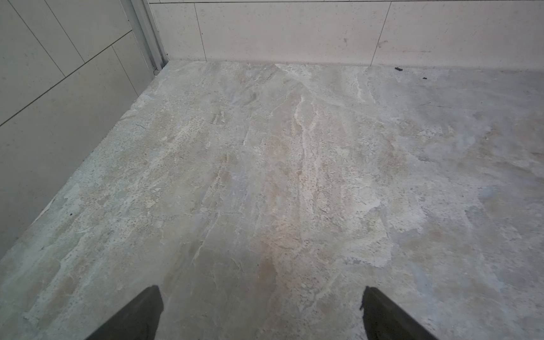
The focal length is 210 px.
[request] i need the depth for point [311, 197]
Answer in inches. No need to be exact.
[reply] About 8in.
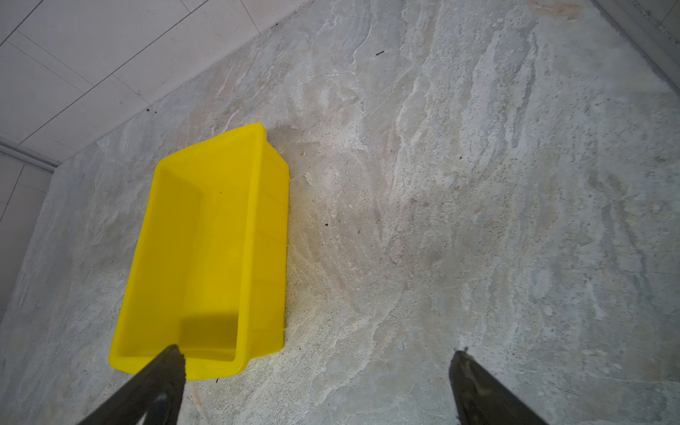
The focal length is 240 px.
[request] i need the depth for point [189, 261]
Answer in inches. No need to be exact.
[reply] About 13in.
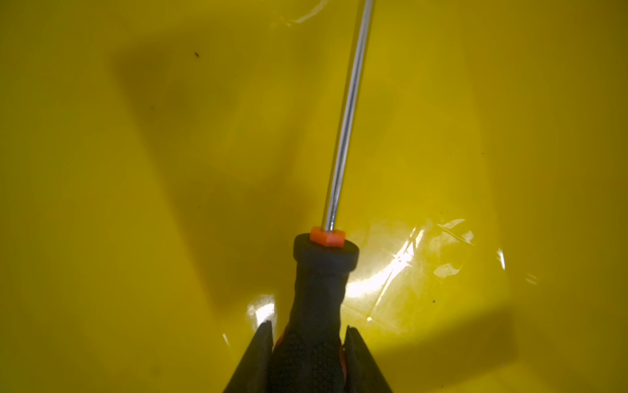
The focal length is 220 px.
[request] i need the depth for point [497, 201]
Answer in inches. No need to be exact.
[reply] About 4in.
